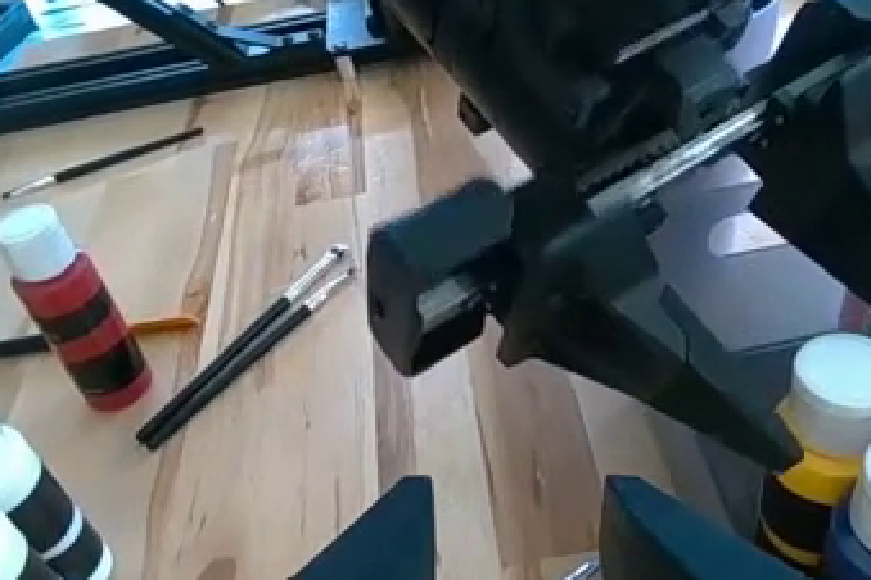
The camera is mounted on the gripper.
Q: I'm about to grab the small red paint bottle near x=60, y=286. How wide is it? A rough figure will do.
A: Around 0.03 meters
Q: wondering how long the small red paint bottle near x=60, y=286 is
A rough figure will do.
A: Around 0.10 meters
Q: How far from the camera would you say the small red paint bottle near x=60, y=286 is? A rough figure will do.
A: Around 0.34 meters
